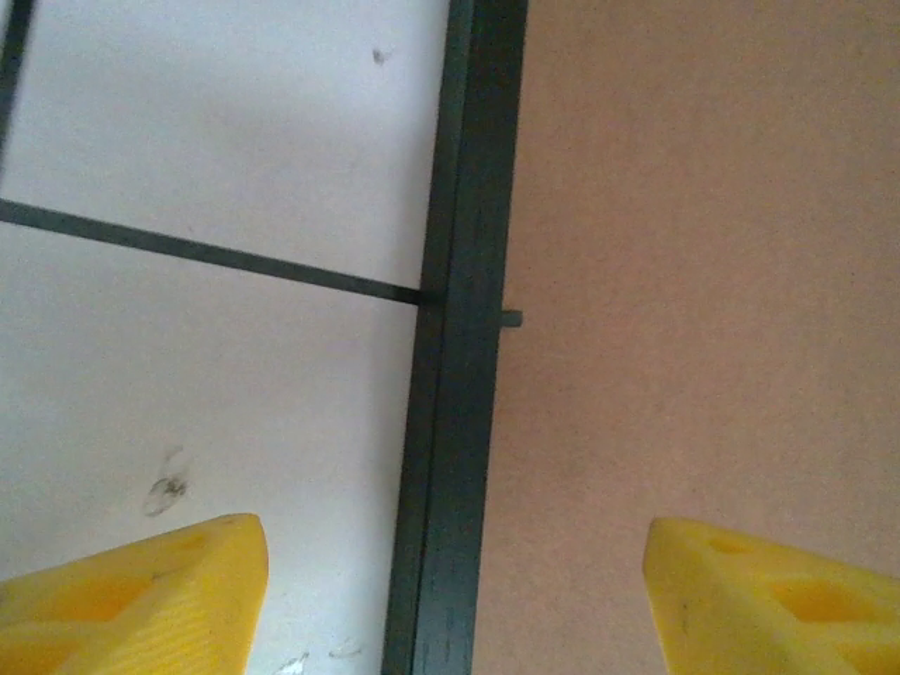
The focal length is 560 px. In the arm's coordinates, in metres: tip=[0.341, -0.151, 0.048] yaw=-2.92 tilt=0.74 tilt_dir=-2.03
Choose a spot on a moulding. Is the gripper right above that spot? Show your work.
Moulding: at (457, 423)
Where the gripper would land: (371, 502)
Offset right in the image ≈ 0.017 m
Offset up in the image ≈ 0.018 m
Image right, in the arm's axes = (cos(yaw), sin(yaw)) = (cos(-2.92), sin(-2.92)) = (-0.976, -0.220)
Image up, in the arm's axes = (-sin(yaw), cos(yaw)) = (0.220, -0.976)
Move = offset right * image right + offset up * image up = 0.017 * (-0.976, -0.220) + 0.018 * (0.220, -0.976) = (-0.013, -0.021) m
New position = tip + move = (0.341, -0.151) + (-0.013, -0.021) = (0.328, -0.172) m
Distance to move = sqrt((-0.013)^2 + (-0.021)^2) = 0.025 m
Lined up (within 0.02 m)? 0.025 >= 0.02, so no
